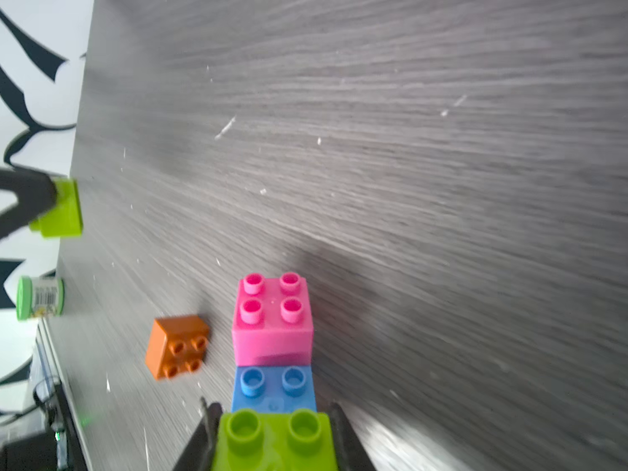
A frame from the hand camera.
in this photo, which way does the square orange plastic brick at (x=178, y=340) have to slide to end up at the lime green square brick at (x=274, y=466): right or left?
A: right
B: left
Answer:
A
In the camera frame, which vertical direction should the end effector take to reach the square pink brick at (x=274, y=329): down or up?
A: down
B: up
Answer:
B
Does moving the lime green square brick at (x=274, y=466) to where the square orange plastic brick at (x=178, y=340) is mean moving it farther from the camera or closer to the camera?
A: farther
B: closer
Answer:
A
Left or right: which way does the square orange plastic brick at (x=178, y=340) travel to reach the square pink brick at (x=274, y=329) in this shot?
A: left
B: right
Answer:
B
